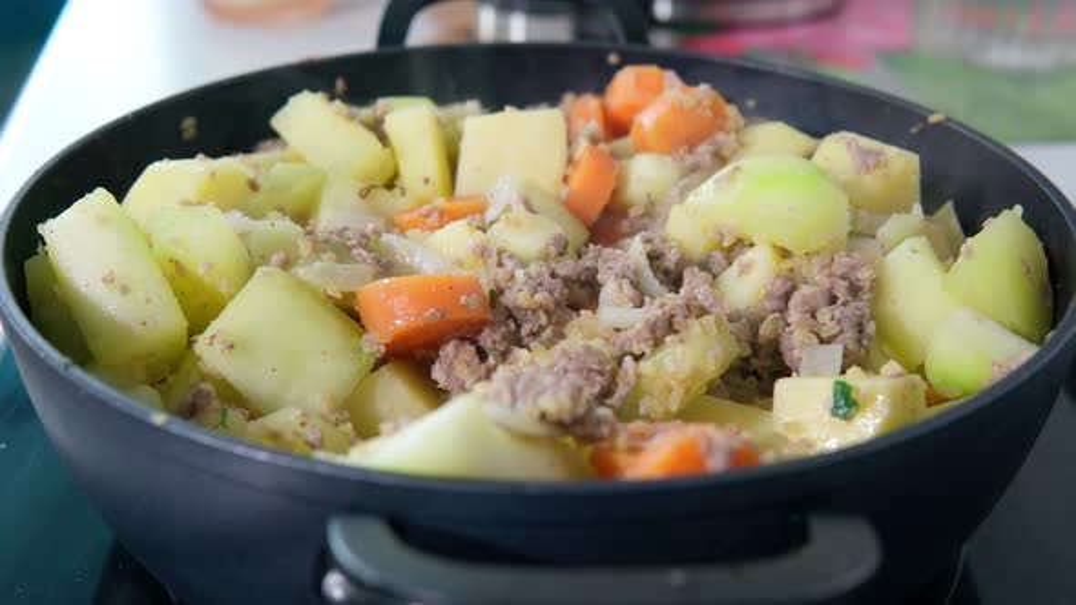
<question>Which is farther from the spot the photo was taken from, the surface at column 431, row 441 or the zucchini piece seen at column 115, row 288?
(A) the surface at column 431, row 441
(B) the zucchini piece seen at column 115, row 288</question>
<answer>(B) the zucchini piece seen at column 115, row 288</answer>
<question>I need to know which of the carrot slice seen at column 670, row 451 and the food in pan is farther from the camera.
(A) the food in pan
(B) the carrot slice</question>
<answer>(A) the food in pan</answer>
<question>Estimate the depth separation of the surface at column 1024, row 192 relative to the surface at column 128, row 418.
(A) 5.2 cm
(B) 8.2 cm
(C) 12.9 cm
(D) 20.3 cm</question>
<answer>(C) 12.9 cm</answer>
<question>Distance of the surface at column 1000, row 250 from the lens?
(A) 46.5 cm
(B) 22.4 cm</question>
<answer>(A) 46.5 cm</answer>
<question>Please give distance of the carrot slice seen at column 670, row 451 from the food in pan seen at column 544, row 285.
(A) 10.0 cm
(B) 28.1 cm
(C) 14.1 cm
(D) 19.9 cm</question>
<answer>(A) 10.0 cm</answer>
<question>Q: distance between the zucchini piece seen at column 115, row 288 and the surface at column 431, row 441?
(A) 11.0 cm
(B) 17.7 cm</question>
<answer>(A) 11.0 cm</answer>
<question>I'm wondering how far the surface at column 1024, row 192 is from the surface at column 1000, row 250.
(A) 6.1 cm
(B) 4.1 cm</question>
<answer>(B) 4.1 cm</answer>
